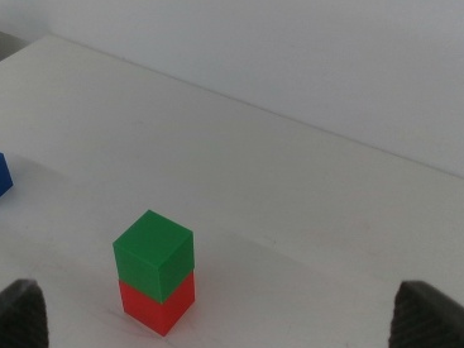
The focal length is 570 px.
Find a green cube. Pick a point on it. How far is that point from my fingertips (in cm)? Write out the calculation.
Where the fingertips would meet: at (221, 317), depth: about 11.9 cm
Green cube: at (154, 256), depth: about 47.4 cm
Ahead = object depth - fingertip depth = 47.4 - 11.9 = 35.5 cm
Right of the fingertips: about -3.6 cm
Down from the fingertips: about 4.4 cm
Straight-line distance = sqrt(ahead^2 + right^2 + down^2) = sqrt(35.5^2 + (-3.6)^2 + 4.4^2) = 36.0 cm
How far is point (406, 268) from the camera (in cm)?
58.9
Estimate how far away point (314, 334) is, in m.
0.532
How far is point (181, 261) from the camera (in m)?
0.503
